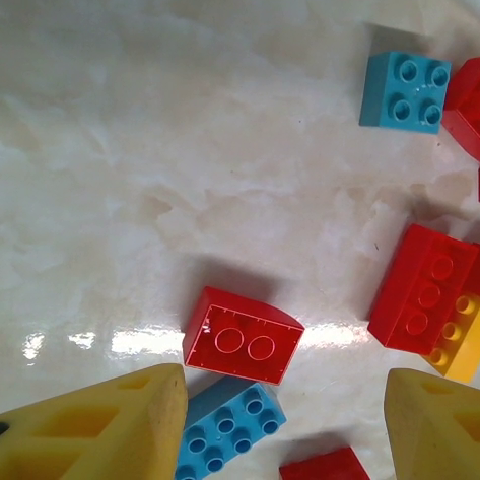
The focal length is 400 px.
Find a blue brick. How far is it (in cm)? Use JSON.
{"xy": [406, 84], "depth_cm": 17.3}
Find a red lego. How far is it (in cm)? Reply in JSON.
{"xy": [242, 337], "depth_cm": 18.1}
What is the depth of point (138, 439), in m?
0.066
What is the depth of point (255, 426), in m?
0.199
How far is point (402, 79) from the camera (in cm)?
16.8
